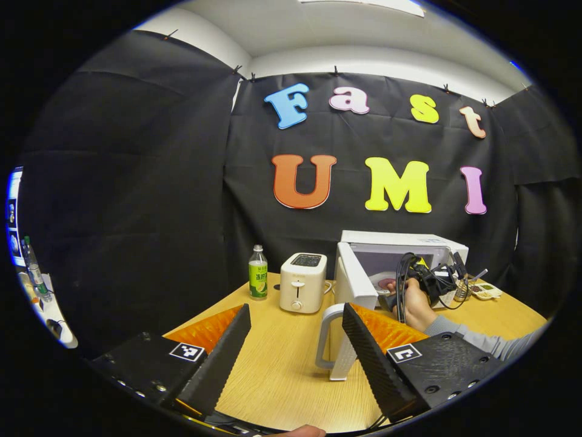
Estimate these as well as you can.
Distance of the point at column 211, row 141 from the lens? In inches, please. Its depth is about 34.2 in.
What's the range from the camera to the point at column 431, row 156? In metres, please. The depth is 0.769 m.
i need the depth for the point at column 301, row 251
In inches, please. Looks like 36.2 in.
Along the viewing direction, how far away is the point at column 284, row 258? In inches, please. Estimated at 36.9 in.
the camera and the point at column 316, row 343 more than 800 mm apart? no
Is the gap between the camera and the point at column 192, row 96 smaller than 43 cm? no
